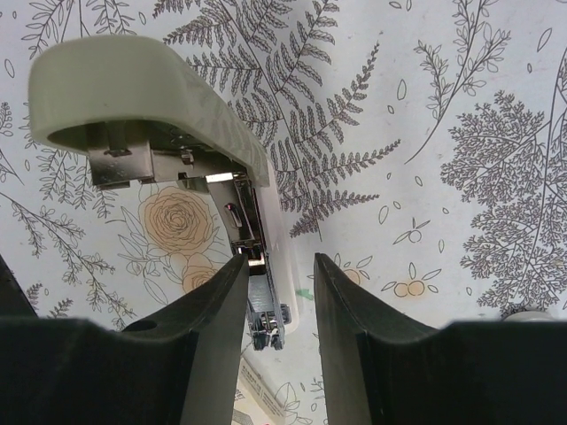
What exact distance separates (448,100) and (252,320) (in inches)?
5.48

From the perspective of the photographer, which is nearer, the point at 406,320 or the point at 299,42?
the point at 406,320

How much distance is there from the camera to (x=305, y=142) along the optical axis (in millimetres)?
166

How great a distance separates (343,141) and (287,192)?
0.037 meters

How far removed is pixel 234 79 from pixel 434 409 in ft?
0.497

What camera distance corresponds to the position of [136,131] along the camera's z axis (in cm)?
6.6

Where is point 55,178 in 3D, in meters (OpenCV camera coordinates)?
(-0.121, -0.020, 0.183)

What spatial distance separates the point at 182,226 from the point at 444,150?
0.137 metres

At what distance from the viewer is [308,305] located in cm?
19.9

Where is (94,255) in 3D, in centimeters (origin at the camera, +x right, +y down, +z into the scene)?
(-10.9, 2.2, 19.9)

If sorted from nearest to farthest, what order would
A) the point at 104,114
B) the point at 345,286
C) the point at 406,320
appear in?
the point at 104,114
the point at 406,320
the point at 345,286

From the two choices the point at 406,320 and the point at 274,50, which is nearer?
the point at 406,320

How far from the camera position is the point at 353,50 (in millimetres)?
150

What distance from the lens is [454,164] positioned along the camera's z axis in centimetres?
16.4

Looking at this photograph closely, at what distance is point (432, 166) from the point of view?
6.52 inches

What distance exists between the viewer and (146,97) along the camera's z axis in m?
0.059

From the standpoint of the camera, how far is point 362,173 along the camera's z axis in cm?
16.9

